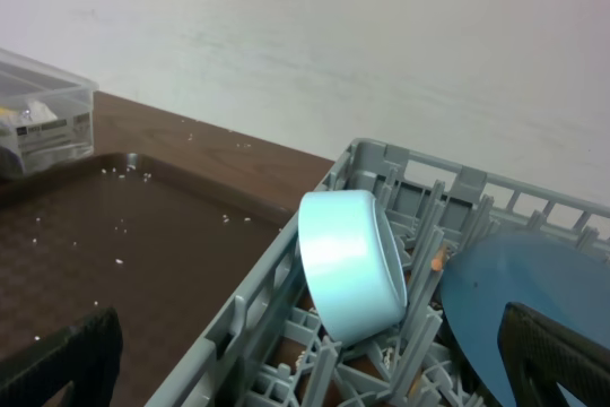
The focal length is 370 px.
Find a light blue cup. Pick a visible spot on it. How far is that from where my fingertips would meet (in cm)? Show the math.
Where the fingertips would meet: at (312, 336), depth ~ 9.5 cm
Light blue cup: at (350, 256), depth ~ 22.9 cm
Forward = object depth - fingertip depth = 22.9 - 9.5 = 13.4 cm
Right of the fingertips ~ 2.4 cm
Down from the fingertips ~ -0.1 cm
Straight-line distance = sqrt(forward**2 + right**2 + down**2) = sqrt(13.4**2 + 2.4**2 + (-0.1)**2) = 13.6 cm
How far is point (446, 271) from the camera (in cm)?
27.6
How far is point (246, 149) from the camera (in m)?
0.61
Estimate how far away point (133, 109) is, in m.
0.68
